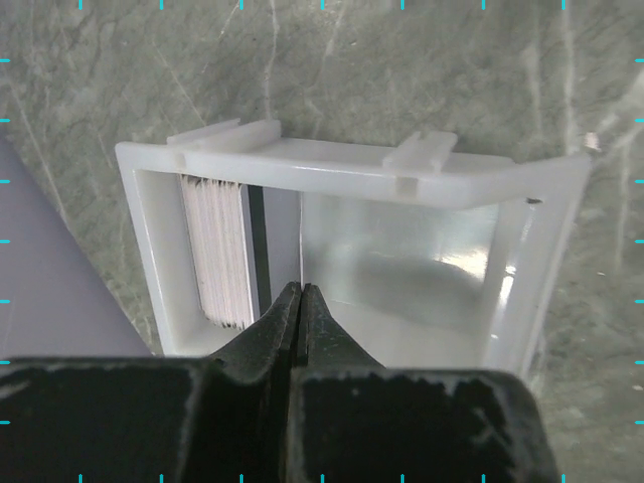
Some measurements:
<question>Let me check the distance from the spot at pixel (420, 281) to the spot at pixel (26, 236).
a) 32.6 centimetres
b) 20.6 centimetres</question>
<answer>a</answer>
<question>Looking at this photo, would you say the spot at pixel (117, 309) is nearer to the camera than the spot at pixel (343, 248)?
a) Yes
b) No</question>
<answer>b</answer>
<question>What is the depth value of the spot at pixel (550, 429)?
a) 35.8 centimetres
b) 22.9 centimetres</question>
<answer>b</answer>
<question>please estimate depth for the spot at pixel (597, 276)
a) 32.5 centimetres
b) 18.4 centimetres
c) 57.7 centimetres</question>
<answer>b</answer>
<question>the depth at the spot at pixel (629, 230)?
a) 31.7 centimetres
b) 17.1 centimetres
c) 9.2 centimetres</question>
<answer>b</answer>
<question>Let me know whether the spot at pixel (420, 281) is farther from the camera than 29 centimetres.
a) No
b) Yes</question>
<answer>a</answer>
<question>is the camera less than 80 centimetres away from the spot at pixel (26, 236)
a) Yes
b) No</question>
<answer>a</answer>
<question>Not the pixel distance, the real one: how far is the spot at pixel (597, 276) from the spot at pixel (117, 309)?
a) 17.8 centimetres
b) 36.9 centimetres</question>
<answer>b</answer>
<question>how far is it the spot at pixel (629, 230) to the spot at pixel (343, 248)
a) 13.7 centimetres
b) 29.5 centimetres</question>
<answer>a</answer>
